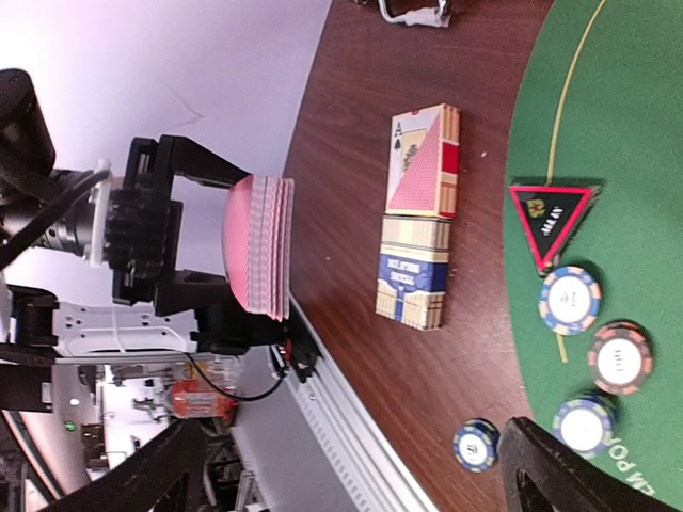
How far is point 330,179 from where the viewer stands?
1.479ft

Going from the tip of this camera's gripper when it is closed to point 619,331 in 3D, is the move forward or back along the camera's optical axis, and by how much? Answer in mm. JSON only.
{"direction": "forward", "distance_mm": 68}

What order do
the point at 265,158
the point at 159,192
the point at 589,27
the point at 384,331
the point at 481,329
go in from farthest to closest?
the point at 265,158 > the point at 384,331 > the point at 481,329 > the point at 589,27 > the point at 159,192

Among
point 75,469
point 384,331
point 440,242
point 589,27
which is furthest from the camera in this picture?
point 75,469

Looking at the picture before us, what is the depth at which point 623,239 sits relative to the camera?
166 mm

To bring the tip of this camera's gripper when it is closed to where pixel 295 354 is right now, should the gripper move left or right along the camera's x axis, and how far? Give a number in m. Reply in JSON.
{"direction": "left", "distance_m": 0.076}

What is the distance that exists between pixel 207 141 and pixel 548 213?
0.524 metres

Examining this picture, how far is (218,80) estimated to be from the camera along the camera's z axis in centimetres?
50.1

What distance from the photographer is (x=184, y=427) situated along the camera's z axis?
83 mm

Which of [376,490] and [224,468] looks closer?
[376,490]

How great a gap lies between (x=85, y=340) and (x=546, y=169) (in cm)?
50.2

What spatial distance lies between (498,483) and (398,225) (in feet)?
0.763

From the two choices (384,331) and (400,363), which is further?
(384,331)

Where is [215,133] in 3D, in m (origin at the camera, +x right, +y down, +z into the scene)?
(-0.217, -0.197, 0.548)

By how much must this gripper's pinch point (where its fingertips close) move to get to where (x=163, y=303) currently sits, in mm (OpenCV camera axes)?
(-110, -25, 102)

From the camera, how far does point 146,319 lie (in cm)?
40.7

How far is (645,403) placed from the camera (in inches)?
5.71

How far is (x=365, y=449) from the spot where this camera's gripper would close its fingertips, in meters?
0.327

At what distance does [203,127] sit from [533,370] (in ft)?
1.835

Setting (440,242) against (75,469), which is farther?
(75,469)

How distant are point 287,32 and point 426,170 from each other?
389 mm

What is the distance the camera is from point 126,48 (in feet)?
1.350

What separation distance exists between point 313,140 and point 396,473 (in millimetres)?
435

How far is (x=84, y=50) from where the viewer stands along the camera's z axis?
381 millimetres

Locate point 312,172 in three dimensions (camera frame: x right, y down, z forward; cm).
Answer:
(-4.9, -11.3, 49.7)

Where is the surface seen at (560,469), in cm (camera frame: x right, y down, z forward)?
(4.7, 4.8, 6.1)

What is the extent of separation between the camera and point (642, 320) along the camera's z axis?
15.3cm
